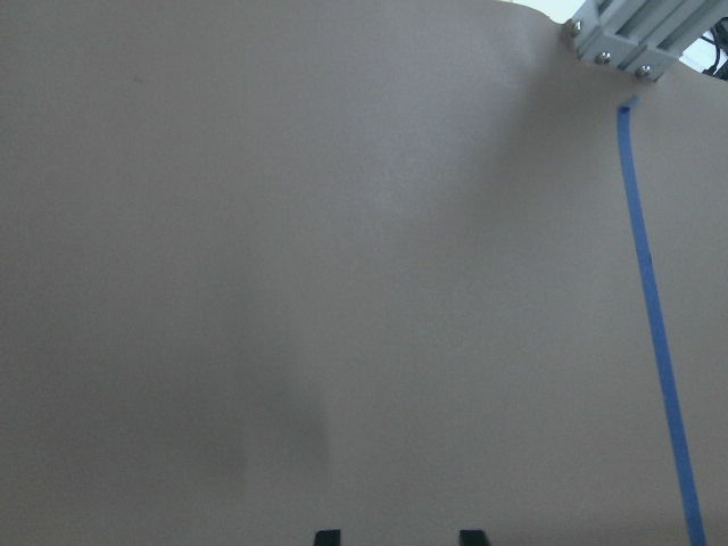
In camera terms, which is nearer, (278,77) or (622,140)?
(278,77)

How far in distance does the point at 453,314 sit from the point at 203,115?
5.92 inches

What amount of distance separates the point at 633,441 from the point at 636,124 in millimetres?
204

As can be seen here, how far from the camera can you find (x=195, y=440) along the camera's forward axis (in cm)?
19.8

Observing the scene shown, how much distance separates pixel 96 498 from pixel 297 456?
71 millimetres

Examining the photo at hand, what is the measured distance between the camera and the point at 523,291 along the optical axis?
0.269 meters

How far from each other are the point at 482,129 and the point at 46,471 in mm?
260

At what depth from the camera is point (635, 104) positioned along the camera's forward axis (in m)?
0.349

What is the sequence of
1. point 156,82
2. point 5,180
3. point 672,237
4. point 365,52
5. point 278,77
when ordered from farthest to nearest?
1. point 672,237
2. point 365,52
3. point 278,77
4. point 156,82
5. point 5,180

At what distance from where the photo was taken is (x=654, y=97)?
358mm

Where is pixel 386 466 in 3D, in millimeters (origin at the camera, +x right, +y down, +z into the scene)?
(9, 78, 216)

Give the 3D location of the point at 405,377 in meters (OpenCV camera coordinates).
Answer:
(0.018, 0.044, 0.233)

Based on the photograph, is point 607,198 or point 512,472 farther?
point 607,198

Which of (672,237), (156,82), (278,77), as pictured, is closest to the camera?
(156,82)

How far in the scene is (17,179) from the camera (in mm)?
211

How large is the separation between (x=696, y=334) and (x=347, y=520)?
0.725 ft

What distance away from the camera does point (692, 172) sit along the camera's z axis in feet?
1.127

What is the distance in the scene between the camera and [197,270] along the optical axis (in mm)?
221

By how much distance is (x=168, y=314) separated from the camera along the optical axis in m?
0.211

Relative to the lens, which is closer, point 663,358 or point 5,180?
point 5,180

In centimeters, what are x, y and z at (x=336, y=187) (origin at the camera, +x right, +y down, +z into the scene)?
(-1.4, -4.3, 25.6)

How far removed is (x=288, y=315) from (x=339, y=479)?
0.228 ft

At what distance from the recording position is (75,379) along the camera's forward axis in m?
0.193
